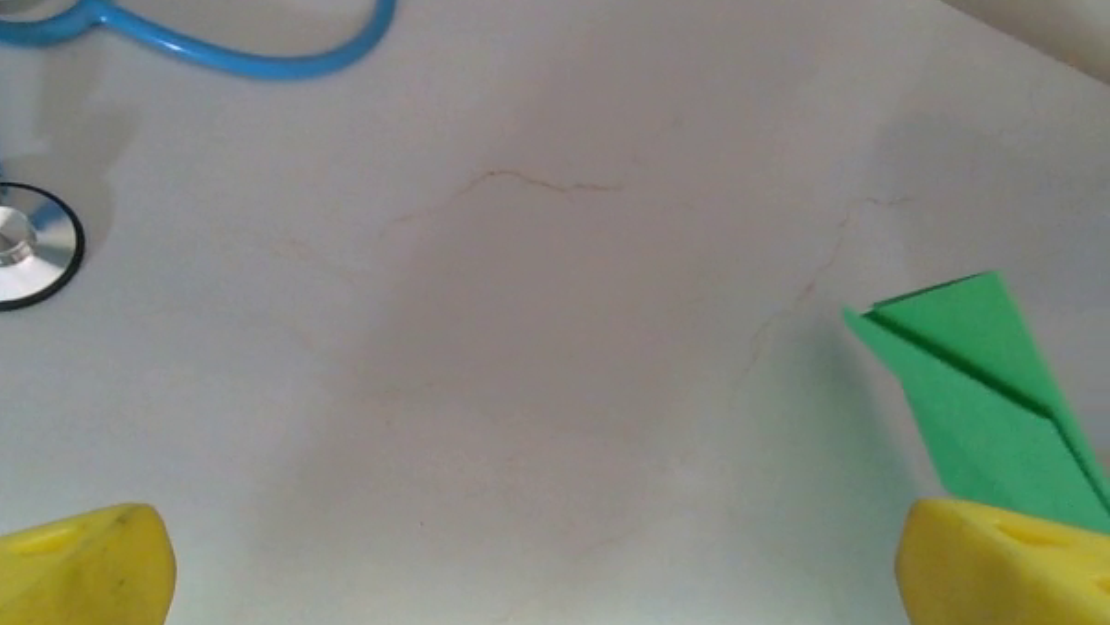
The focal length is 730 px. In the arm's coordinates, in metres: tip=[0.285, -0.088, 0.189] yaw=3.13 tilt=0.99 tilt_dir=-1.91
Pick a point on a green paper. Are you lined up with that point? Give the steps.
Green paper: at (1005, 441)
Spot straight below the gripper: (299, 594)
Error right in the image ~ 0.259 m
Error up in the image ~ 0.056 m
Image right, in the arm's axes = (cos(yaw), sin(yaw)) = (cos(3.13), sin(3.13)) = (-1.000, 0.012)
Image up, in the arm's axes = (-sin(yaw), cos(yaw)) = (-0.012, -1.000)
Move = error right * image right + error up * image up = 0.259 * (-1.000, 0.012) + 0.056 * (-0.012, -1.000) = (-0.260, -0.053) m
New position = tip + move = (0.285, -0.088) + (-0.260, -0.053) = (0.025, -0.141) m
Length of the move = sqrt((-0.260)**2 + (-0.053)**2) = 0.265 m
Lined up (within 0.02 m)? 0.265 >= 0.02, so no
